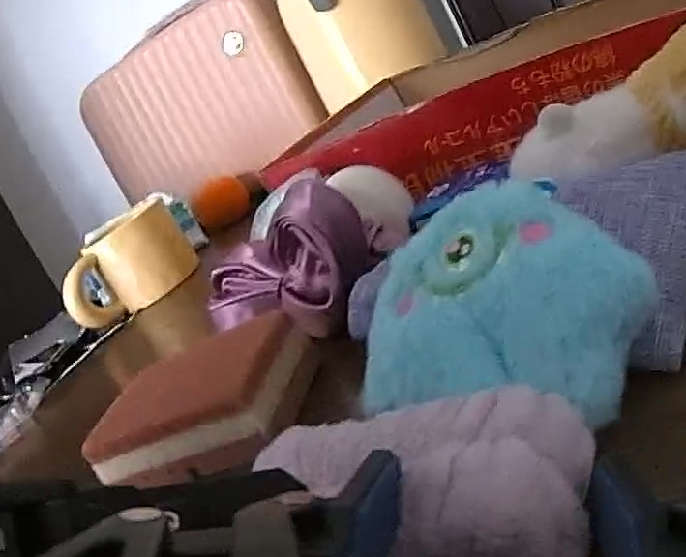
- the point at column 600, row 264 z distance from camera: 18.5 centimeters
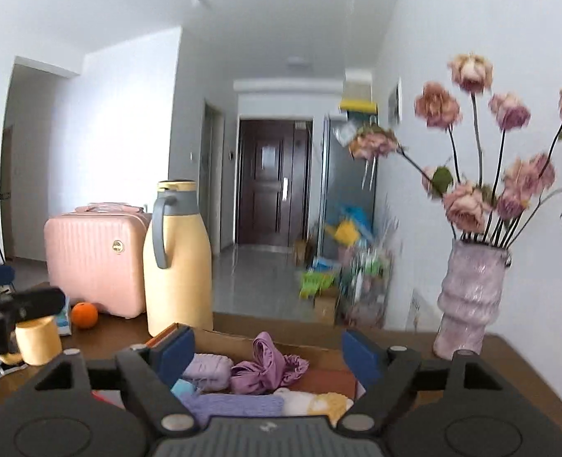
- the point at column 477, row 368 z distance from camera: 7.1 centimeters
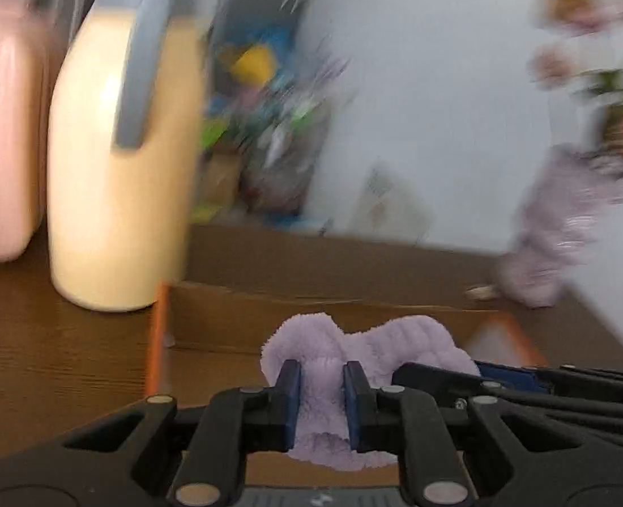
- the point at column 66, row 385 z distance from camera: 27.3 centimeters
